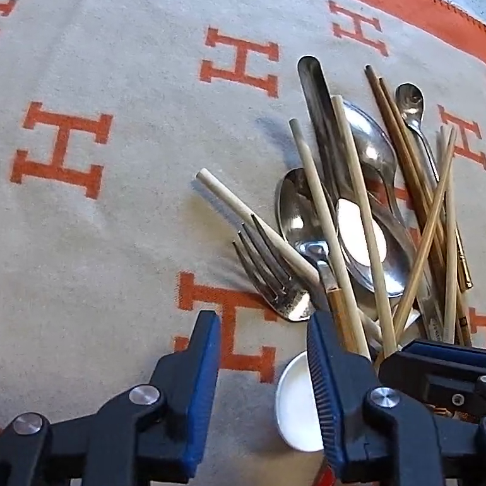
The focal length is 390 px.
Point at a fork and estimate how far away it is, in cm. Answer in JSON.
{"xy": [265, 266], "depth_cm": 17.6}
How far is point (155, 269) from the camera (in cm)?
16.4
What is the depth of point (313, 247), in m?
0.18
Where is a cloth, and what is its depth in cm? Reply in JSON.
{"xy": [30, 240], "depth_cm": 14.9}
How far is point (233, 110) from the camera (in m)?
0.20
